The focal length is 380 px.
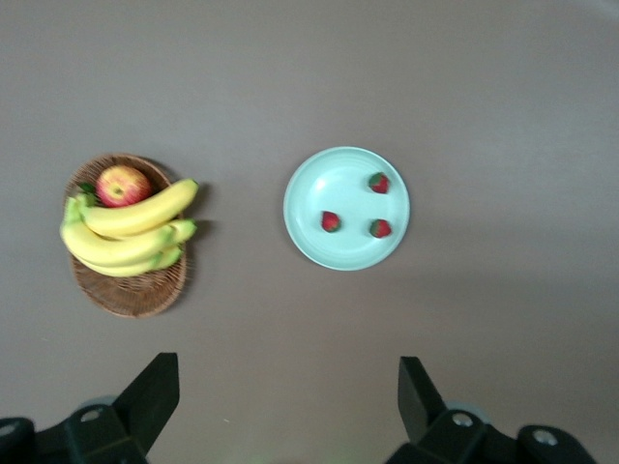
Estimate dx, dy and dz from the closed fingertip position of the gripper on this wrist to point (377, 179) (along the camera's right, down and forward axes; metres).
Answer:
(0.113, -0.152, 0.426)

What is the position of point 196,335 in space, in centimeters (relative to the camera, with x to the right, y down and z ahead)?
(-21.1, 18.2, 68.1)

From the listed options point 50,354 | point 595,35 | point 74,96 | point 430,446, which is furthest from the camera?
point 50,354

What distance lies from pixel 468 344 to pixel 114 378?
2.151 feet

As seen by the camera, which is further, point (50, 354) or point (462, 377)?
point (50, 354)

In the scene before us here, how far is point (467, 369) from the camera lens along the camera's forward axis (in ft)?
2.159

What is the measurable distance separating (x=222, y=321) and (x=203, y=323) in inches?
1.43

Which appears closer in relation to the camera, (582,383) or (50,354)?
(582,383)

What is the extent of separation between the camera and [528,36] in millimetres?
571

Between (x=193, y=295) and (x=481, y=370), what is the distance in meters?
0.526

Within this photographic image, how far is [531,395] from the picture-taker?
65.8 centimetres

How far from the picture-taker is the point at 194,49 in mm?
604

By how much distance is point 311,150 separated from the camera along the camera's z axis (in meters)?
0.617

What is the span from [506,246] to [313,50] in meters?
0.450

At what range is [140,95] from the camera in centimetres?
62.0

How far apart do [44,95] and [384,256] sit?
63.3 cm

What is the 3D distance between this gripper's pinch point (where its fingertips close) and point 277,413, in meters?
0.597

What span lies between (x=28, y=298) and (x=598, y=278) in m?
1.010

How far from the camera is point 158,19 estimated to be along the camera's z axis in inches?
23.66

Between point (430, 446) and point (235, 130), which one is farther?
point (235, 130)

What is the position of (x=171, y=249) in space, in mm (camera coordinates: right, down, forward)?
(-225, 22, 598)

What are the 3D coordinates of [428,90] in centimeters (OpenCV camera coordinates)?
(18.5, -23.2, 59.2)

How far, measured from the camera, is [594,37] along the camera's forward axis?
0.566m

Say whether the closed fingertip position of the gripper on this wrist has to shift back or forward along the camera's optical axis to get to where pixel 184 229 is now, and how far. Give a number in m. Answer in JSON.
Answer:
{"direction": "forward", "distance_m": 0.420}

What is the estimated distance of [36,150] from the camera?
2.118 ft

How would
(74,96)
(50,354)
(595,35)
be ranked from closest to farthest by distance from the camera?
(595,35)
(74,96)
(50,354)

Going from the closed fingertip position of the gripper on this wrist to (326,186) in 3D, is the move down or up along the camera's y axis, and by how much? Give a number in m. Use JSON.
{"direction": "up", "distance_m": 0.145}
